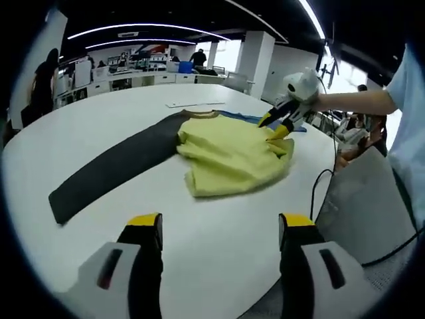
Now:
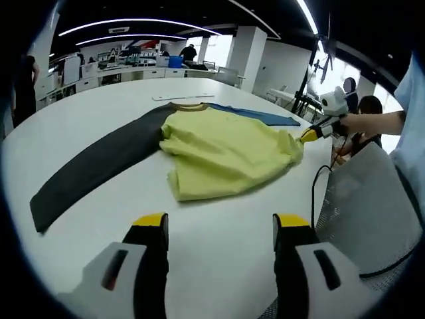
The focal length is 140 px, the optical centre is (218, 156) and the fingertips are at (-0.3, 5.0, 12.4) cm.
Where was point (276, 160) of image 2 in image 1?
[279, 163]
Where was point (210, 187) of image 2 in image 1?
[221, 186]
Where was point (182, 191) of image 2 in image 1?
[198, 188]
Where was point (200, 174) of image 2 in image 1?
[213, 175]
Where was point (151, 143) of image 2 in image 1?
[169, 147]
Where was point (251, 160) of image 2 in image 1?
[256, 163]
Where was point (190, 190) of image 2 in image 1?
[205, 187]
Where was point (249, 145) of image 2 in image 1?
[256, 150]
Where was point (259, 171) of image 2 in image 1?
[263, 173]
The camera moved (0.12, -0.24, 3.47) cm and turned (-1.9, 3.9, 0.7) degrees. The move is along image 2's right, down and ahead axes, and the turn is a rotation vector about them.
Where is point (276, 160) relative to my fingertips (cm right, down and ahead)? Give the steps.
In image 1: (279, 163)
Lens distortion: small
With the camera's turn undone = (279, 163) rotated by (1.9, -3.9, -0.7) degrees = (268, 158)
Disparity in x = 268 - 276 = -8 px, too small to triangulate
Depth by eye ≈ 25.5 cm
Right of the camera ≈ 11.1 cm
Down from the camera ≈ 0.8 cm
From the fingertips = (right, down, depth) - fingertips = (11.1, 0.8, 25.5) - (-0.3, 5.0, 12.4) = (11.4, -4.2, 13.1) cm
Between the fingers? no
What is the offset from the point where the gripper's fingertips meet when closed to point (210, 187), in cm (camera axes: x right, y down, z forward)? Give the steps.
In image 1: (221, 186)
Lens distortion: small
With the camera's turn undone = (221, 186) rotated by (1.9, -3.9, -0.7) degrees = (212, 181)
Disparity in y = 181 - 187 = -6 px, too small to triangulate
Depth by eye ≈ 18.5 cm
Right of the camera ≈ -1.2 cm
Down from the camera ≈ 4.2 cm
From the fingertips = (right, down, depth) - fingertips = (-1.2, 4.2, 18.5) - (-0.3, 5.0, 12.4) = (-0.9, -0.8, 6.1) cm
Between the fingers? no
